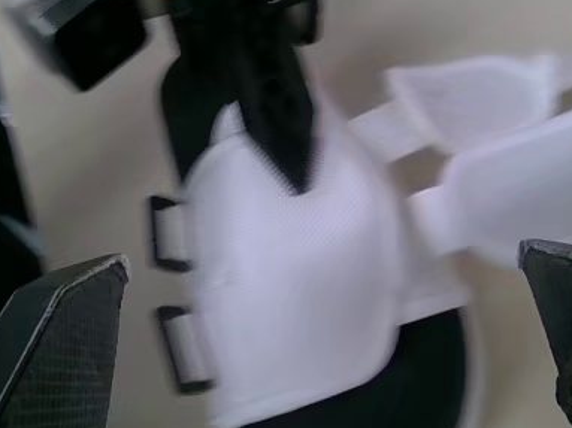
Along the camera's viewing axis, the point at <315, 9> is 23.0 cm out.
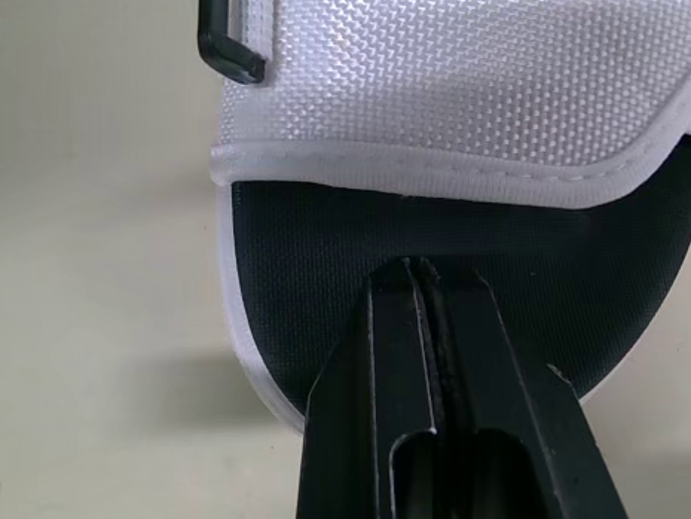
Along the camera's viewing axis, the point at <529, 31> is 8.7 cm out.
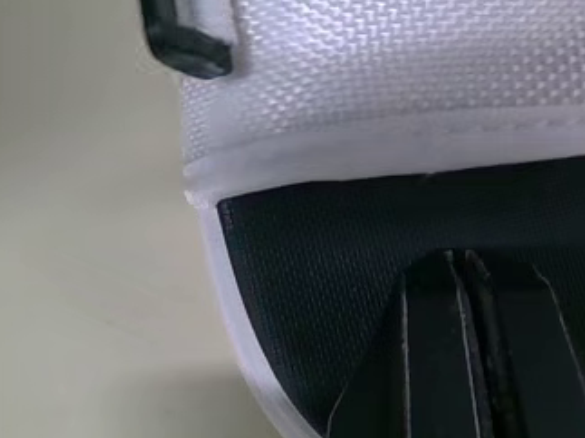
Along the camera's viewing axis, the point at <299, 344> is 10.3 cm out.
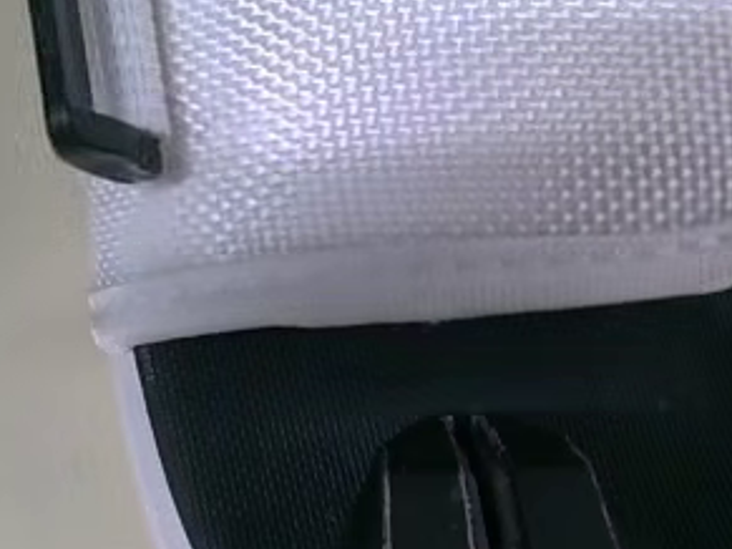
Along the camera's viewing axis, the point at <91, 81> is 9.3 cm out.
